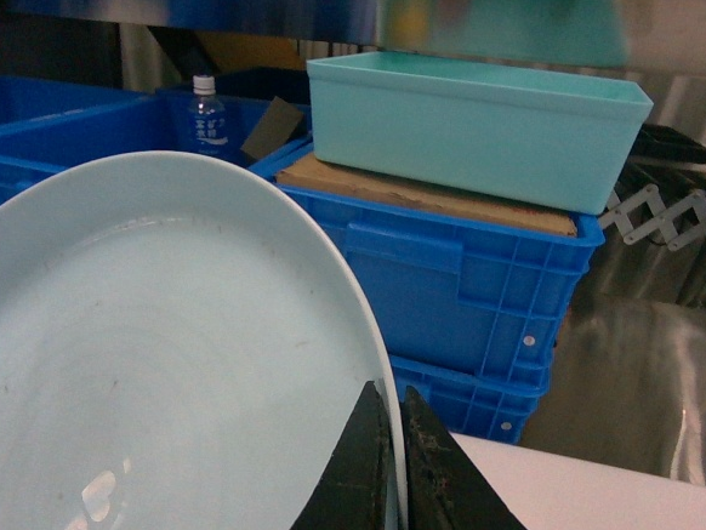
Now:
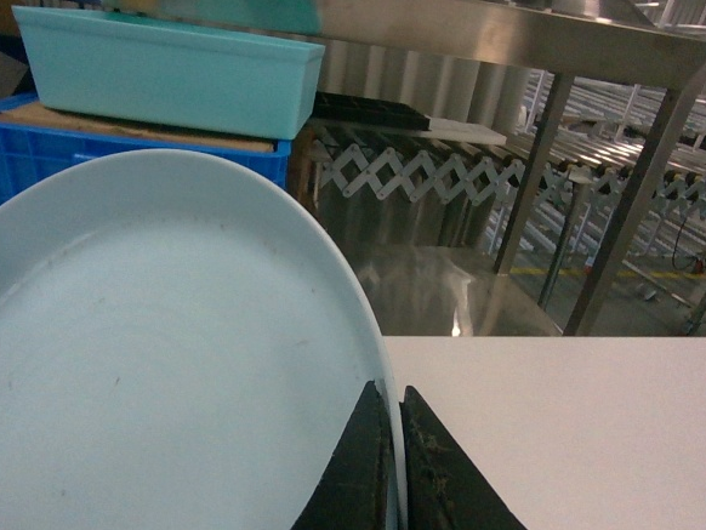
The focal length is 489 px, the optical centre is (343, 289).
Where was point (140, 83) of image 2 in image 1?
[421, 139]
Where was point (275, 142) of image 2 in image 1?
[575, 216]
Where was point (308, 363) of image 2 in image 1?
moved
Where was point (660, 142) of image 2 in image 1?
out of view
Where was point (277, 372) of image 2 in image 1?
moved
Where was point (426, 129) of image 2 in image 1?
[703, 161]
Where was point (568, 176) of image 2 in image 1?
out of view
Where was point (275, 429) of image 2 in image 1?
moved
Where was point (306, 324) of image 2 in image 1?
moved
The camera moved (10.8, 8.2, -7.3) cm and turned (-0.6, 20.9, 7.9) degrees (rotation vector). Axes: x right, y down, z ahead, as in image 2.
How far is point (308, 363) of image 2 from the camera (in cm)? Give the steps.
Same point in image 1: it moved, so can't triangulate
Estimated depth ~ 11.8 cm
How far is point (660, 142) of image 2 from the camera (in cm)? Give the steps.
Same point in image 1: out of view, so can't triangulate
Estimated depth ~ 93.8 cm
